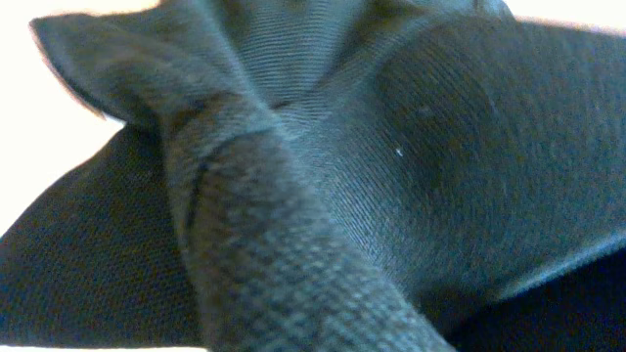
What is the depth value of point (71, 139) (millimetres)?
202 millimetres.
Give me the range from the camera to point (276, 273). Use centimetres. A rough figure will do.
6 centimetres.
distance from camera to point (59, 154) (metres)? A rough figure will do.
0.20 metres.
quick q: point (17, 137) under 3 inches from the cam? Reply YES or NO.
NO.
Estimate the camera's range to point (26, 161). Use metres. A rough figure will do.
0.19 metres.
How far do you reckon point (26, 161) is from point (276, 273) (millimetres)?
218 millimetres.
